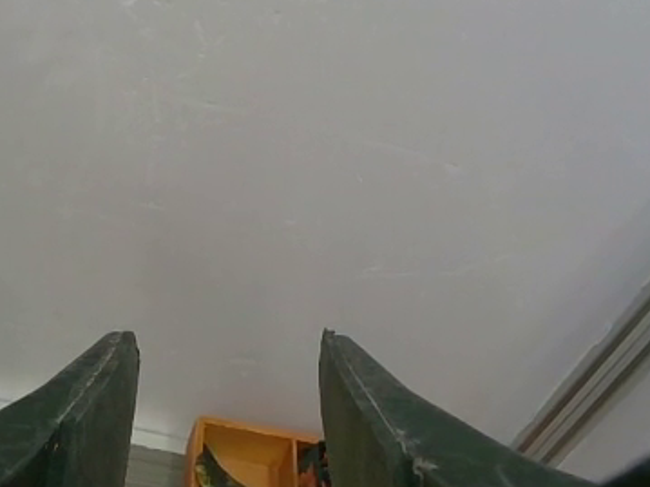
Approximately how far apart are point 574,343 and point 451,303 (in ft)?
0.374

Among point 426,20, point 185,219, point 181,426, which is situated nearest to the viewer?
point 426,20

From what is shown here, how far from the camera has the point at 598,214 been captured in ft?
1.719

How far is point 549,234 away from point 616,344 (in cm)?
12.0

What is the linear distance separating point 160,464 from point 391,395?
55.4cm

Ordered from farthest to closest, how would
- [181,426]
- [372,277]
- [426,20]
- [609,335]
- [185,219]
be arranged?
1. [181,426]
2. [609,335]
3. [372,277]
4. [185,219]
5. [426,20]

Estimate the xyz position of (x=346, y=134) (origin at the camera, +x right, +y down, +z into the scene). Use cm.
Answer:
(1.3, -7.1, 47.5)

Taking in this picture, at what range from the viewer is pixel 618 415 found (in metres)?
0.595

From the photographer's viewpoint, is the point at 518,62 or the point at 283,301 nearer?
the point at 518,62

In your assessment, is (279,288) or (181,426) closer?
(279,288)

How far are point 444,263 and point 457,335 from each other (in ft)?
0.254

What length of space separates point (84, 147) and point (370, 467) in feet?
1.386

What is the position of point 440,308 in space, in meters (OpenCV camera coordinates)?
(0.089, 0.051, 0.572)

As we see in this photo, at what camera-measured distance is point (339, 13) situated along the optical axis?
42.7 cm

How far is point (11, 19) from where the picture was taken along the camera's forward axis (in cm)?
41.3

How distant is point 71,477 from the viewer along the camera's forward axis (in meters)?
0.087

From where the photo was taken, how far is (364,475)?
96 mm

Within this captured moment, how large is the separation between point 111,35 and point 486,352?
0.383 meters

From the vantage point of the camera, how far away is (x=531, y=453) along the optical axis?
0.654 m

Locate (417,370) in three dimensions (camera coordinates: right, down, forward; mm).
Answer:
(77, 107, 613)

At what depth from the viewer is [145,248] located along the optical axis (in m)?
0.522

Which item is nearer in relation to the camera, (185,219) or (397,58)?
(397,58)

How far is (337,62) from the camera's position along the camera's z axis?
44.4 cm
